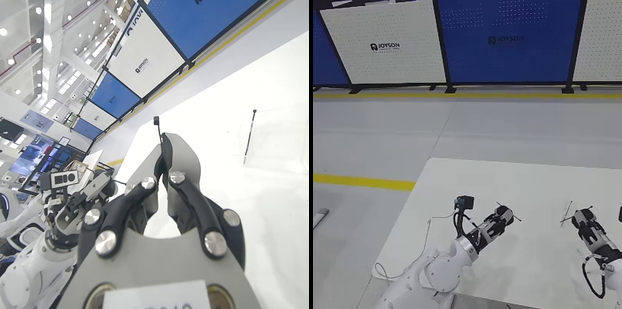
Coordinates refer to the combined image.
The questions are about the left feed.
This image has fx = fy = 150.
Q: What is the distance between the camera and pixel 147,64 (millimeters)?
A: 2384 mm.
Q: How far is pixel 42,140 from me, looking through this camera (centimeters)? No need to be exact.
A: 454 cm.
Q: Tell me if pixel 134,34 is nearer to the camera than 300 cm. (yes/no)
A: Yes.
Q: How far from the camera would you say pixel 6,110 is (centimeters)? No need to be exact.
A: 447 cm.
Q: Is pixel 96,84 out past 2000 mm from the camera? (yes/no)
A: Yes.
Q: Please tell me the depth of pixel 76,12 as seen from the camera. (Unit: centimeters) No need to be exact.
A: 479 cm.
